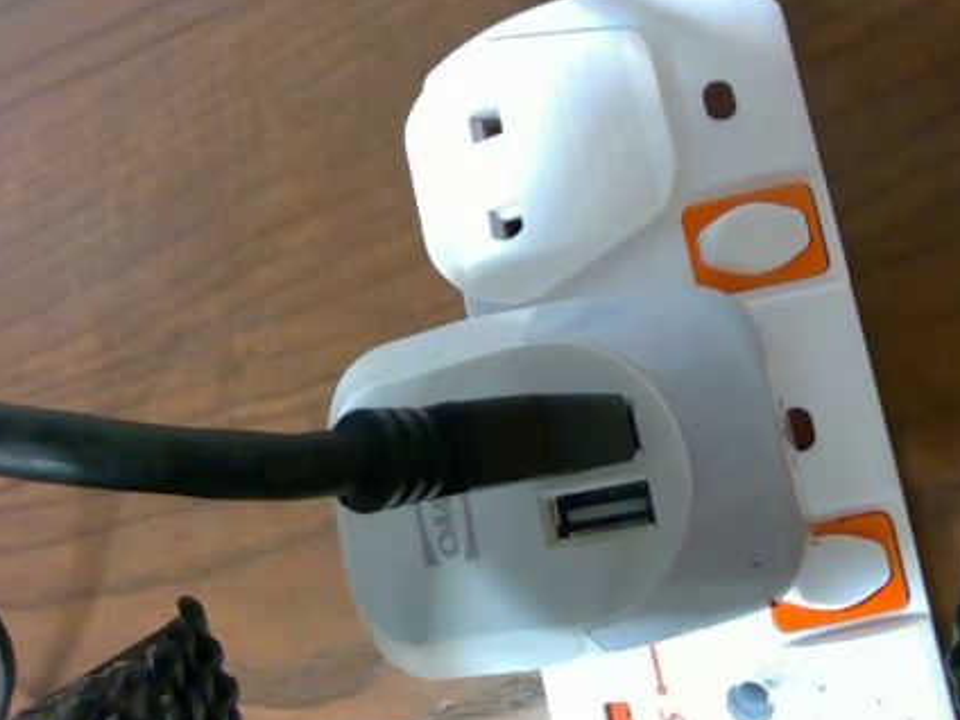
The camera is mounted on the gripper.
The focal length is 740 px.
> Is it an upward or downward move in the gripper's image to point at the socket seen at 823,714? Answer in JSON.
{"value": "down"}
> What left-right shift would put the TCP in line with the white adapter seen at 573,499? Answer in millimeters. Answer in JSON. Positive means left.
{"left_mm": -1}
> sideways offset the socket seen at 823,714 vs gripper
Answer in millimeters. Answer in JSON. Use signs: + is left.
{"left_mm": -40}
> What depth would a depth sensor at the camera report for the white adapter seen at 573,499? Answer in millimeters. Answer in JSON.
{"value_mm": 92}
> how far ahead of the gripper tips is the socket seen at 823,714 along its axis
Answer in millimeters. Answer in JSON.
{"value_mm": 11}
